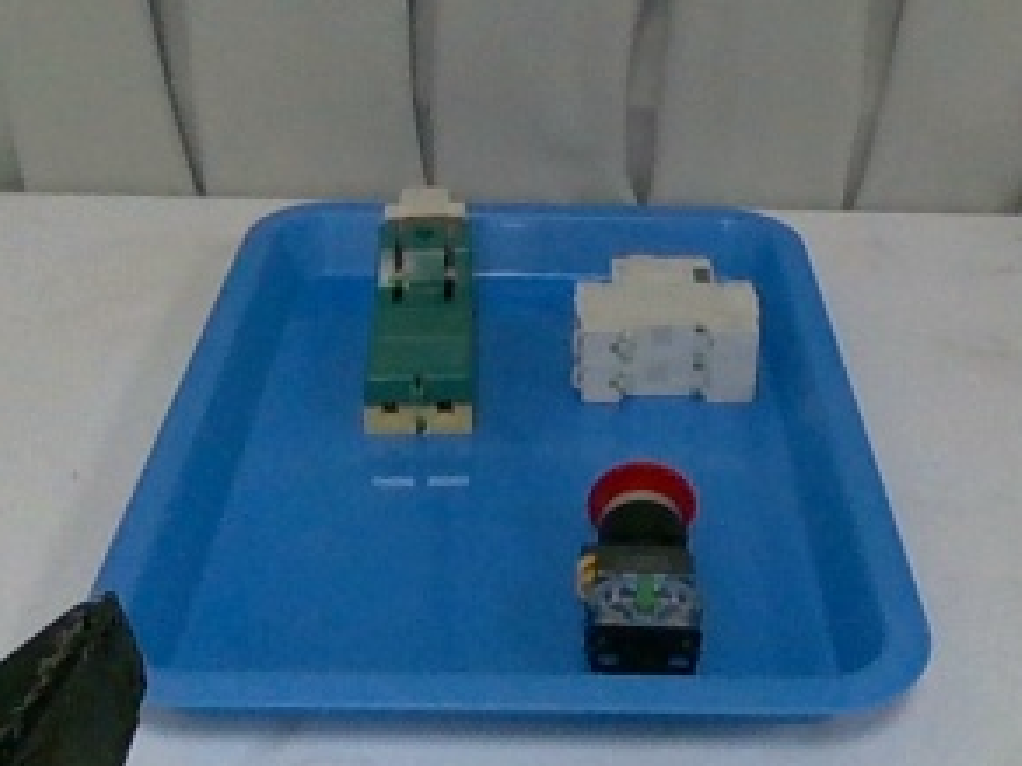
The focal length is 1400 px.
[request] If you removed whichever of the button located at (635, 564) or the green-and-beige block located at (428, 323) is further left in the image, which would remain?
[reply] the button
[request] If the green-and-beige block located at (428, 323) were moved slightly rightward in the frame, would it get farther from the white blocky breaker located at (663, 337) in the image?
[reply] no
